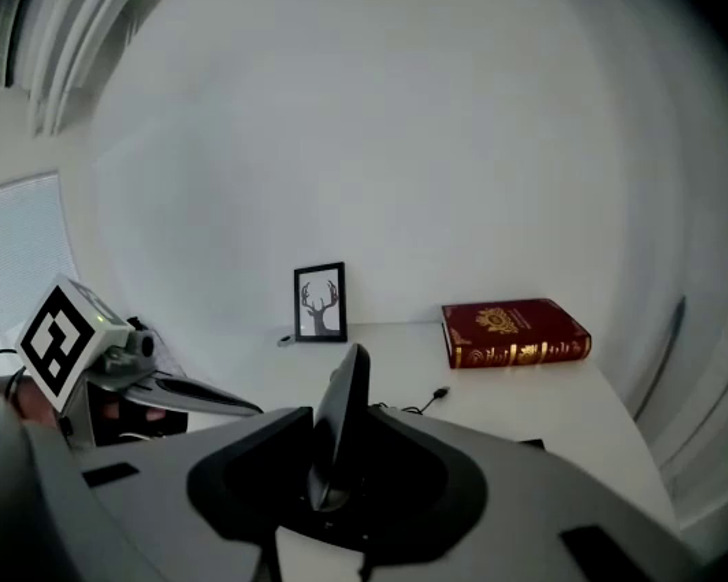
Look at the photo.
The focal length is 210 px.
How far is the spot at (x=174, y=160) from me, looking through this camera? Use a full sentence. From the viewpoint of this photo, the spot at (x=174, y=160) is 52.4 cm away.
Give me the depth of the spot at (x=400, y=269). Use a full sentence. The distance from the camera to the spot at (x=400, y=269) is 49.7 cm.
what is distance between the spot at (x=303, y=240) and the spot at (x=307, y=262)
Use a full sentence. A string stretched from the spot at (x=303, y=240) to the spot at (x=307, y=262) would measure 6.0 cm.
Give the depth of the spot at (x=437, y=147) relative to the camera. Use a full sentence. The z-distance from the camera to the spot at (x=437, y=147) is 38.3 cm.
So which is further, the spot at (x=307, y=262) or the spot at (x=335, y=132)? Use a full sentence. Comparing the spot at (x=307, y=262) with the spot at (x=335, y=132), the object at greater depth is the spot at (x=307, y=262).
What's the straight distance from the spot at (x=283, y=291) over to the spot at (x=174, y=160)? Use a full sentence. The Euclidean distance from the spot at (x=283, y=291) to the spot at (x=174, y=160) measures 68.0 cm.
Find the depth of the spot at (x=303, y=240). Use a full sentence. The picture puts the spot at (x=303, y=240) at a depth of 53.0 cm.
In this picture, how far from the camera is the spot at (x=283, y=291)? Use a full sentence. The camera sees the spot at (x=283, y=291) at a depth of 60.2 cm.
